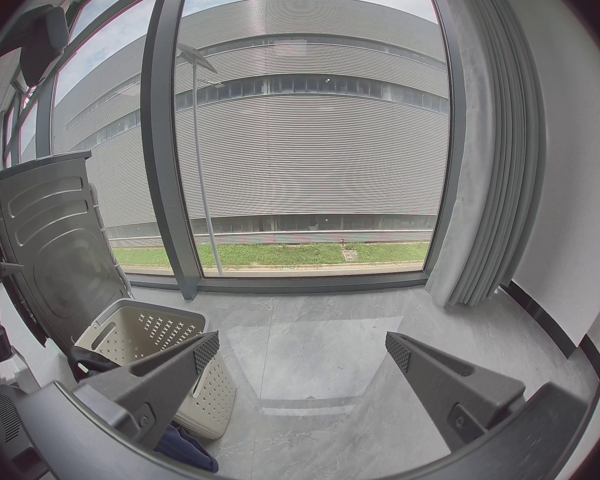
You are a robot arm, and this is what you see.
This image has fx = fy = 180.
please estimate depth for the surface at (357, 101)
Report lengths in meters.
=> The depth of the surface at (357, 101) is 0.680 m.
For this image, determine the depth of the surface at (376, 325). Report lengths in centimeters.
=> The range from the camera to the surface at (376, 325) is 75.3 cm.
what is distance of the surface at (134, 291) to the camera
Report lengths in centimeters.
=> Looking through the camera, the surface at (134, 291) is about 92.1 cm away.
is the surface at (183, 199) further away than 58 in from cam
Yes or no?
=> no
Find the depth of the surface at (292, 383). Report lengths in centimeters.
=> The surface at (292, 383) lies at roughly 52.8 cm from the camera.
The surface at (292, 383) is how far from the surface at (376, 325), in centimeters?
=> The distance separating the surface at (376, 325) and the surface at (292, 383) is roughly 45.6 cm.
